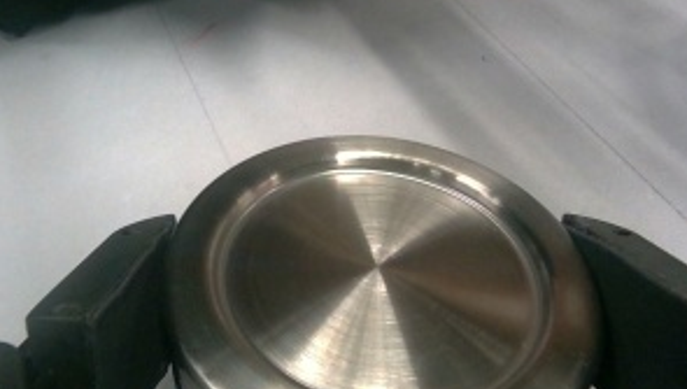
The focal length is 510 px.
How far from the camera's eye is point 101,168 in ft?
0.447

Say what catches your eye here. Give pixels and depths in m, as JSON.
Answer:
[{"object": "lid", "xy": [380, 310], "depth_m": 0.075}]

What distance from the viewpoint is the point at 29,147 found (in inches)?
5.55

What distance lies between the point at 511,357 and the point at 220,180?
5.5cm

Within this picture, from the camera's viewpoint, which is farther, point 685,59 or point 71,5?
point 71,5

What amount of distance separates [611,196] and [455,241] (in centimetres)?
6.6

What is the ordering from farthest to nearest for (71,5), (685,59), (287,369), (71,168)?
1. (71,5)
2. (685,59)
3. (71,168)
4. (287,369)

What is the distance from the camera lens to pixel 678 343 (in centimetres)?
6.7

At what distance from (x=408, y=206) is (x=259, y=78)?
86mm

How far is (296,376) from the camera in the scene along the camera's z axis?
0.222 feet

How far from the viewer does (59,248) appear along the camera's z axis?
12.2 centimetres

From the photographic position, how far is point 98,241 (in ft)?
0.403

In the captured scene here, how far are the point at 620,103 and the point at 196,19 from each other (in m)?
0.135

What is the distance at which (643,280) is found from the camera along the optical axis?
2.86 inches

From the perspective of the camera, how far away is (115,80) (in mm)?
156

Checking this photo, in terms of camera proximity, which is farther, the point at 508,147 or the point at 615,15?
the point at 615,15

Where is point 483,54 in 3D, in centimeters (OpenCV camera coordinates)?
(4.3, -4.3, 15.9)

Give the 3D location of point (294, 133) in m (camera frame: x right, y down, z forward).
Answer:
(-0.014, -0.017, 0.142)
